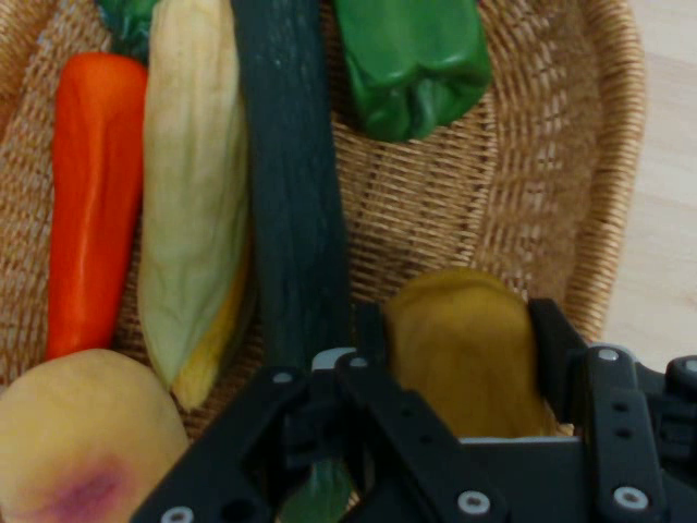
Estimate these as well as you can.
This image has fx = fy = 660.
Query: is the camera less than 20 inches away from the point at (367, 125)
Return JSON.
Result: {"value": true}
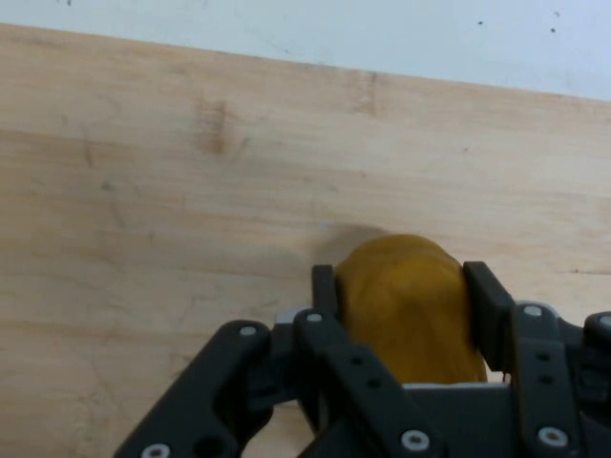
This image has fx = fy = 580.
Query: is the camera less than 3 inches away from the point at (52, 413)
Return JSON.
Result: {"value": false}
